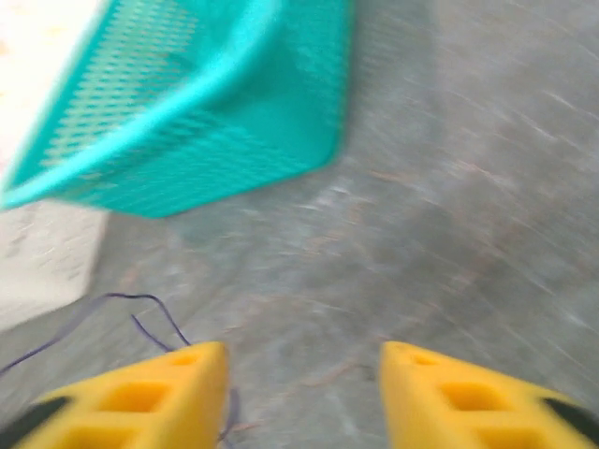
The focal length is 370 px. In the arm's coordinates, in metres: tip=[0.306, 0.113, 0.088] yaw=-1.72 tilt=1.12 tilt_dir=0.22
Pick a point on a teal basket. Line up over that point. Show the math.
Teal basket: at (190, 103)
Spot straight below the gripper: (418, 388)
Gap right in the picture ≈ -0.032 m
Gap up in the picture ≈ 0.089 m
Picture right, in the arm's axes = (cos(yaw), sin(yaw)) = (cos(-1.72), sin(-1.72)) = (-0.149, -0.989)
Picture up, in the arm's axes = (-sin(yaw), cos(yaw)) = (0.989, -0.149)
Move = gap right × picture right + gap up × picture up = -0.032 × (-0.149, -0.989) + 0.089 × (0.989, -0.149) = (0.093, 0.018) m
New position = tip + move = (0.306, 0.113) + (0.093, 0.018) = (0.399, 0.131) m
Distance to move = √(0.093² + 0.018²) = 0.095 m
Lined up before moving (within 0.02 m)? 0.095 ≥ 0.02, so no
